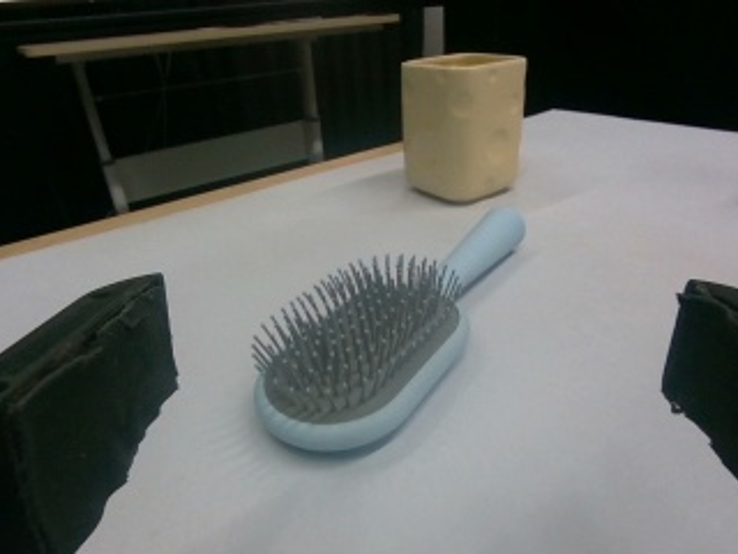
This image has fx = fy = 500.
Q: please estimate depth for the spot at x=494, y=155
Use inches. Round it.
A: 17 in.
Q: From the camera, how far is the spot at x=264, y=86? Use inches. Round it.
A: 84 in.
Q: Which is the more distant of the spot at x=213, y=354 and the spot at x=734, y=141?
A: The spot at x=734, y=141.
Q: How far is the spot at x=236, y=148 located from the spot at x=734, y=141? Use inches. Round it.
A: 66 in.
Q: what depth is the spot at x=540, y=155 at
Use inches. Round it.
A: 22 in.
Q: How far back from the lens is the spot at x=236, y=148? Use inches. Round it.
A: 75 in.
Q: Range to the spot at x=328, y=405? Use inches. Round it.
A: 8 in.
